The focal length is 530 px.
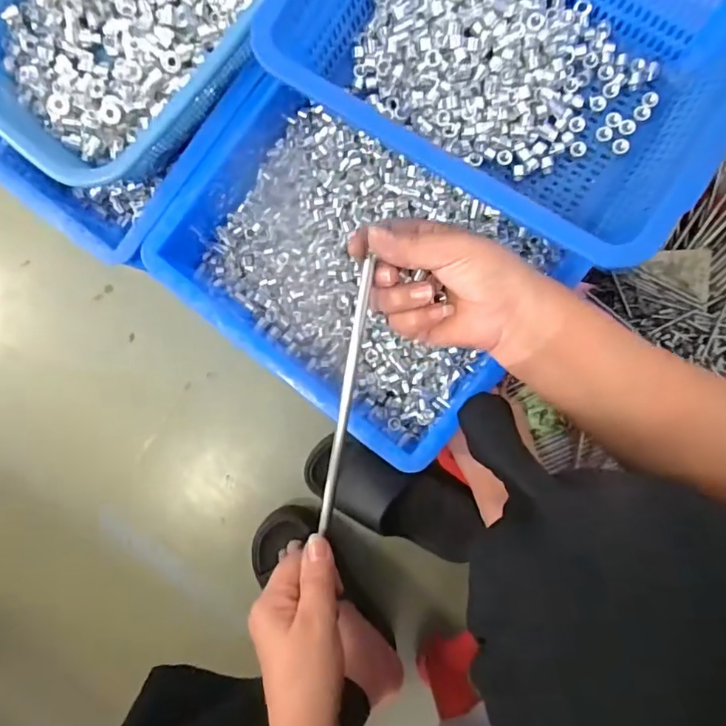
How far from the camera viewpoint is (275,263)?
1.684ft

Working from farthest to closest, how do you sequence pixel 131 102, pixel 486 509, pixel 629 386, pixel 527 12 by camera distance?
pixel 486 509, pixel 131 102, pixel 527 12, pixel 629 386

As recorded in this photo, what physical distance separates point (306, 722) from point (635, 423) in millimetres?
276

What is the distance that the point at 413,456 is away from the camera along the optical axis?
431 millimetres

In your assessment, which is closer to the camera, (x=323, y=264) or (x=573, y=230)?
(x=573, y=230)

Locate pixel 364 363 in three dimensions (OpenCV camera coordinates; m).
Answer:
(0.001, 0.000, 0.489)

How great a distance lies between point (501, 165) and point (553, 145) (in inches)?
1.69

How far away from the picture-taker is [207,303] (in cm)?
45.9

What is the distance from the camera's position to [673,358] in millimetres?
351

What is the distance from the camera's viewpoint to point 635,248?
33.5cm

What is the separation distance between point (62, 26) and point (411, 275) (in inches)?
16.23

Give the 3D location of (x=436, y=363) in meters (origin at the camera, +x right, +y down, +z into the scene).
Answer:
(0.063, 0.001, 0.468)

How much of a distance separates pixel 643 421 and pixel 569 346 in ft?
0.21

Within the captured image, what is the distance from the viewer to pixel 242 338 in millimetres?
455

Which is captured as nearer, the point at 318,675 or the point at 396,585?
the point at 318,675

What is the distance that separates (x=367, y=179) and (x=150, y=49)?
217 millimetres

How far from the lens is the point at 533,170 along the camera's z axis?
43.9 centimetres

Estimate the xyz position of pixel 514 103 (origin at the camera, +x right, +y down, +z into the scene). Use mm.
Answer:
(120, -206, 432)

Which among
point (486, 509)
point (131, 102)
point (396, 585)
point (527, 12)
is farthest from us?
point (396, 585)

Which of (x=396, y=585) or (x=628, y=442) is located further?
(x=396, y=585)

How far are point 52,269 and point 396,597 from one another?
0.69m

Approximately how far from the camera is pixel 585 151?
43.7 centimetres

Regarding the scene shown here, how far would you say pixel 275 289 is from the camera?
51.2cm
